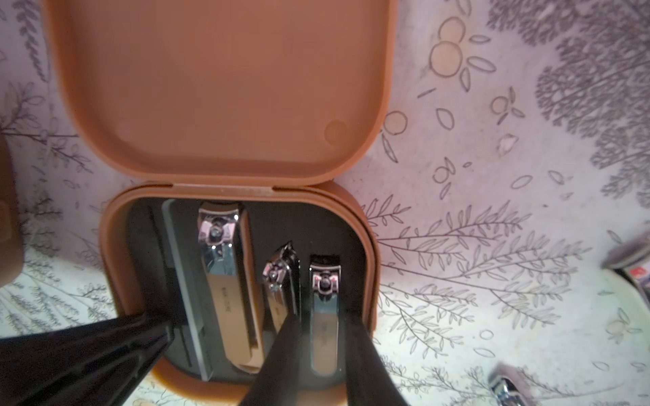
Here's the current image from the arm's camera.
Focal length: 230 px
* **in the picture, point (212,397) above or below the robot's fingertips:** below
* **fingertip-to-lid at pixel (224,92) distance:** 93 mm
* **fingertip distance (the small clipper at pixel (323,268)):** 25 mm
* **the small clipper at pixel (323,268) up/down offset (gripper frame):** up 23 mm
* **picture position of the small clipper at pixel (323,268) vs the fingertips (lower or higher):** higher
